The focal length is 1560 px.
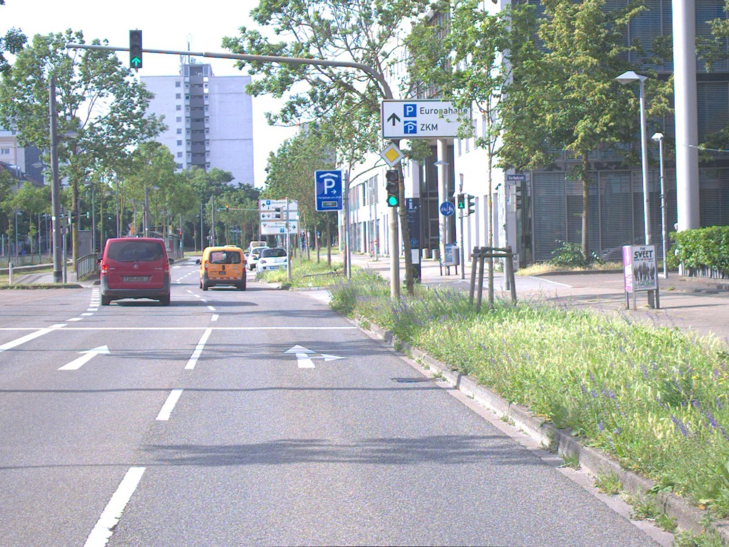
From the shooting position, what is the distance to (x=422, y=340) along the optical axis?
22247 mm

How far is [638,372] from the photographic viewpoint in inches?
552

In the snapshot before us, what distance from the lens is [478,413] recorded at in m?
14.8

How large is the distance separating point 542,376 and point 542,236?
158ft

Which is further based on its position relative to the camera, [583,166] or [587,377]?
[583,166]

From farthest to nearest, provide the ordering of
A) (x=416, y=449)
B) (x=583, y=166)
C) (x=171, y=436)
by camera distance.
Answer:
(x=583, y=166) → (x=171, y=436) → (x=416, y=449)

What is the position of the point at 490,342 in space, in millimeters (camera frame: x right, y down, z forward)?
(1592, 858, 19721)

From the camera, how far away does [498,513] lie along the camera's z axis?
357 inches

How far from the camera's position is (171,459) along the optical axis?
38.0 feet

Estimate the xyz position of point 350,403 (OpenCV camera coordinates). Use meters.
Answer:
(-0.14, 1.30, 15.65)

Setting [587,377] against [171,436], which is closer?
[171,436]

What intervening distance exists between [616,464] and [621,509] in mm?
807

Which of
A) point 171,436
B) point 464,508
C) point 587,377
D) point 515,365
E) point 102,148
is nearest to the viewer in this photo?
point 464,508

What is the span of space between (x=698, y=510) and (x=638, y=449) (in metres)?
1.87

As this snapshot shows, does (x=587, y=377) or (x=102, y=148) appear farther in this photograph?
(x=102, y=148)

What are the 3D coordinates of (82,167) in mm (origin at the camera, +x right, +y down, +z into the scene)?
(-12953, -4806, 71871)

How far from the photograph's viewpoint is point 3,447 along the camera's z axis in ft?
39.9

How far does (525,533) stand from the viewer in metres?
8.48

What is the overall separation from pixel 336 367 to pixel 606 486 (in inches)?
419

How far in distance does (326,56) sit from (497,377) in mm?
20536

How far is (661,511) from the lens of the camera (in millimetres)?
8592

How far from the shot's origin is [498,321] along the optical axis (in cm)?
2216

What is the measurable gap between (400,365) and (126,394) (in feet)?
16.5
